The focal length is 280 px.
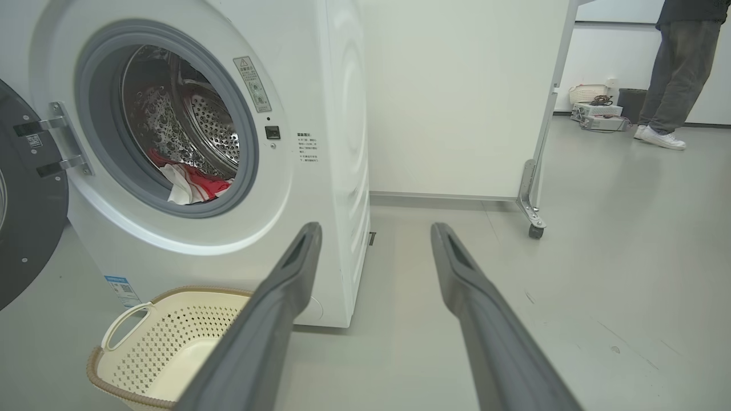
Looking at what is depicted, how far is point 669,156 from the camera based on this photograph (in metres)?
1.612

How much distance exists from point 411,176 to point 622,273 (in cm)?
69.7

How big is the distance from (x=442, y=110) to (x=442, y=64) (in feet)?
0.459

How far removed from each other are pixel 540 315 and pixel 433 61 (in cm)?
75.4

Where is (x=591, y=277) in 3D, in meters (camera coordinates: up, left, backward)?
(-0.206, -0.629, -0.771)

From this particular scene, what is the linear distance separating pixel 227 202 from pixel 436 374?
1.671 feet

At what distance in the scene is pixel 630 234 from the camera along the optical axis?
3.083 ft

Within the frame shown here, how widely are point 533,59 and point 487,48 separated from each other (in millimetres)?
136

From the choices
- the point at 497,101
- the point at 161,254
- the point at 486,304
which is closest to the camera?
the point at 486,304

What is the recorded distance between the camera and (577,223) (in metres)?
1.015

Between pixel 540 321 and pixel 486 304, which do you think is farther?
pixel 540 321

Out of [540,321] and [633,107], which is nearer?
[540,321]

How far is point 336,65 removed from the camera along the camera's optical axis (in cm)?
42.8

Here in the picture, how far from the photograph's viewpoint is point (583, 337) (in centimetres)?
61.0

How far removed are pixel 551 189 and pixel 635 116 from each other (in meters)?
1.891

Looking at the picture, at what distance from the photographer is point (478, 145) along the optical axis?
0.969m

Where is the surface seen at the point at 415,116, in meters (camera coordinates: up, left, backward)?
(0.293, -0.167, -0.948)

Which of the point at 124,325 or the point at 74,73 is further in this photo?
the point at 124,325

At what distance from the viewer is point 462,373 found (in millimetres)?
544

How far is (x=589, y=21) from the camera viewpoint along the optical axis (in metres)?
2.322

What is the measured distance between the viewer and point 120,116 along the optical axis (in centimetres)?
51.2

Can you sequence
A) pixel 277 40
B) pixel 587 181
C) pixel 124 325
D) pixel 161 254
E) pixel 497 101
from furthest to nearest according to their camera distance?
1. pixel 587 181
2. pixel 497 101
3. pixel 124 325
4. pixel 161 254
5. pixel 277 40

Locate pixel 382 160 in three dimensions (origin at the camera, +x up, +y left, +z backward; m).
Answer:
(0.162, -0.063, -1.047)
